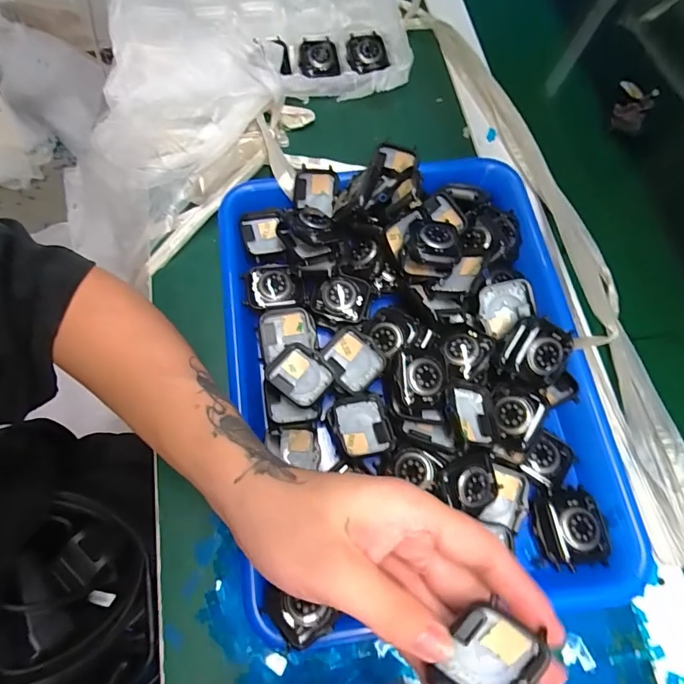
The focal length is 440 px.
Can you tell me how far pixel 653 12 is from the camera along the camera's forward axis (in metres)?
0.677

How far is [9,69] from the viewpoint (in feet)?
3.576

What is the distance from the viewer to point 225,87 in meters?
0.386

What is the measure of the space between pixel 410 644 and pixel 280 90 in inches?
17.19

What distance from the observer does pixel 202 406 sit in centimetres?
23.8

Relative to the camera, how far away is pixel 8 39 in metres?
1.044

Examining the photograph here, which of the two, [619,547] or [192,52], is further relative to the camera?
[192,52]

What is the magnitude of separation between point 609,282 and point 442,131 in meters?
0.203

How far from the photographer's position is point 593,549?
10.99 inches

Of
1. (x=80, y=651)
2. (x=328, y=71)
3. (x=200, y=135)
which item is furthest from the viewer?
(x=328, y=71)

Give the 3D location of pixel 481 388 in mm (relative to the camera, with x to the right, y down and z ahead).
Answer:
(97, 33, 311)

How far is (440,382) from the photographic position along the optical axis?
29.9 cm

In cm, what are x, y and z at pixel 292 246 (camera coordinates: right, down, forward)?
(-4.0, -7.5, 34.5)

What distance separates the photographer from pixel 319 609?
24.6 cm

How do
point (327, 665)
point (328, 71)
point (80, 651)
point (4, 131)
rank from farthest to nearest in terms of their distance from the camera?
point (4, 131) → point (328, 71) → point (80, 651) → point (327, 665)

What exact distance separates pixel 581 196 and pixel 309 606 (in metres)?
1.065

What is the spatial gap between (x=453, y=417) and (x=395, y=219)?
148 mm

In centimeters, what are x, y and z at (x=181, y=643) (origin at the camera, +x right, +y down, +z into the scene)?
(-10.2, 19.0, 26.5)

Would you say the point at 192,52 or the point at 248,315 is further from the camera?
the point at 192,52

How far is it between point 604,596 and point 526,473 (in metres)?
0.079

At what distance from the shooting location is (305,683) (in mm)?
263

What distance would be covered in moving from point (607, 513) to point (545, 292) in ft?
0.575

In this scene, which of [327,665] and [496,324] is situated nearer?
[327,665]
